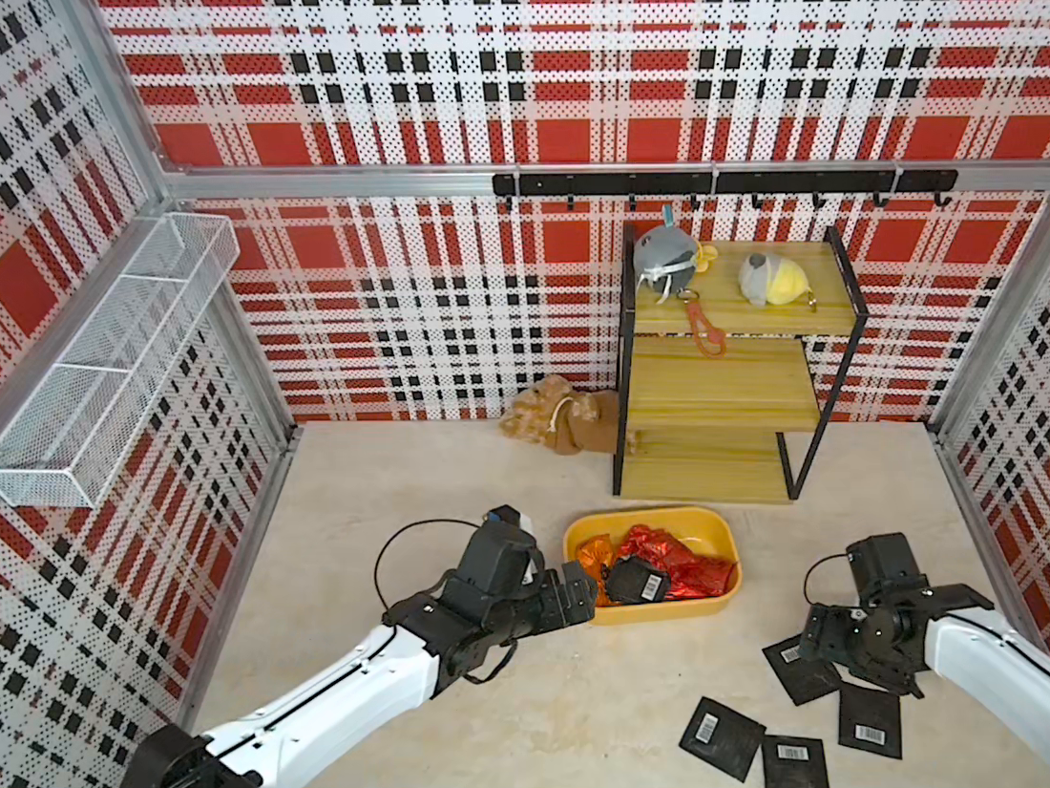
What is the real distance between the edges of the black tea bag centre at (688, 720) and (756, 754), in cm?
9.2
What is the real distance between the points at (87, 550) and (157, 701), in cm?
24.7
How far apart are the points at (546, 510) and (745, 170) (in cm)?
56.8
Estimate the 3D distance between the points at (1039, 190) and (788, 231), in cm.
32.5
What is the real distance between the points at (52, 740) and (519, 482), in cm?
67.5
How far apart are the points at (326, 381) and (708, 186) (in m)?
0.72
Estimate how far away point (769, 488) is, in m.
1.14
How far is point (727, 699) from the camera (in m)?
0.92
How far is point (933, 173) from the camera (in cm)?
89.3
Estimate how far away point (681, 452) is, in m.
1.19
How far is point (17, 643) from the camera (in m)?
0.70
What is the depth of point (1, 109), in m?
0.69
